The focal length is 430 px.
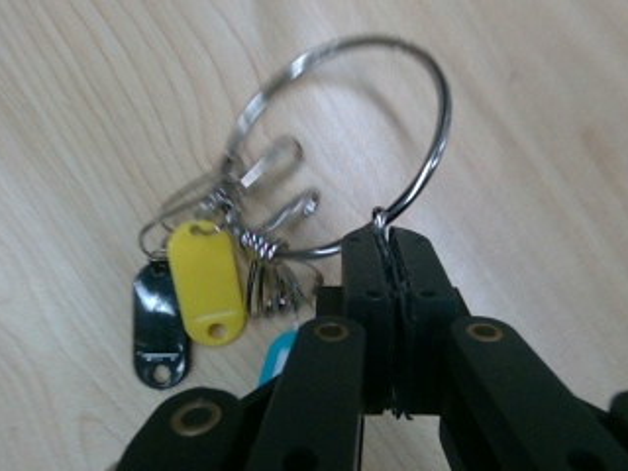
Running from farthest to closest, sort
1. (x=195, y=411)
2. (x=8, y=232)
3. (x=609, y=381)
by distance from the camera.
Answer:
(x=8, y=232), (x=609, y=381), (x=195, y=411)

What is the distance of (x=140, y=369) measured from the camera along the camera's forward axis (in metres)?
0.157

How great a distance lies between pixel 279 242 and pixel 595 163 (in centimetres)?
12.5

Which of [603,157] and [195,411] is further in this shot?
[603,157]

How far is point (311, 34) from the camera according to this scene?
0.170 metres

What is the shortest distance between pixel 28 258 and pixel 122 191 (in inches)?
1.70

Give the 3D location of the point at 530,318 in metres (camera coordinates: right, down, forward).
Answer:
(0.081, 0.031, 0.153)

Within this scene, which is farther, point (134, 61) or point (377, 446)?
point (134, 61)

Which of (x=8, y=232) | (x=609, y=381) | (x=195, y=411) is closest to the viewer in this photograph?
(x=195, y=411)

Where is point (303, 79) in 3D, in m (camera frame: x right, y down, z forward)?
(-0.004, -0.061, 0.168)

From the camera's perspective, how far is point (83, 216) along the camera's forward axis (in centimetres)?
16.8

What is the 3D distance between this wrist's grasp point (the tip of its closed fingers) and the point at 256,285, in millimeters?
63

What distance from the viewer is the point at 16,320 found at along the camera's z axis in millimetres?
167

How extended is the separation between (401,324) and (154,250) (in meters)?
0.113

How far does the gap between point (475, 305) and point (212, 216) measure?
10.4 centimetres

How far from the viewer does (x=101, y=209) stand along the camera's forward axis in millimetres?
168

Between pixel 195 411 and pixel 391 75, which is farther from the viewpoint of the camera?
pixel 391 75

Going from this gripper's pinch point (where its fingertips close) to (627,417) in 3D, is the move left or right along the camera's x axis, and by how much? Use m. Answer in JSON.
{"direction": "right", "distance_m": 0.024}

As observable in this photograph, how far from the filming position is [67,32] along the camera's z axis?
178 millimetres

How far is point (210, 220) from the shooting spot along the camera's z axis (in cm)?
16.4

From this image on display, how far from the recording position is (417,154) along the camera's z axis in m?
0.162

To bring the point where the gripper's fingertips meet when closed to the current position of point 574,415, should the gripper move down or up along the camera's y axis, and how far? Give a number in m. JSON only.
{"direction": "down", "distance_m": 0.016}

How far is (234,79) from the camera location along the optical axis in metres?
0.170

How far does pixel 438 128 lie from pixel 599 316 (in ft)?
0.305

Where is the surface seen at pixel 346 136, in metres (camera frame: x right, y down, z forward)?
(0.013, -0.038, 0.164)

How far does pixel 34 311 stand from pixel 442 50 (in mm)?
186

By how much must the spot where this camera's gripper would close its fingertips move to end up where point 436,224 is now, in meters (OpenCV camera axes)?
(0.029, -0.011, 0.047)
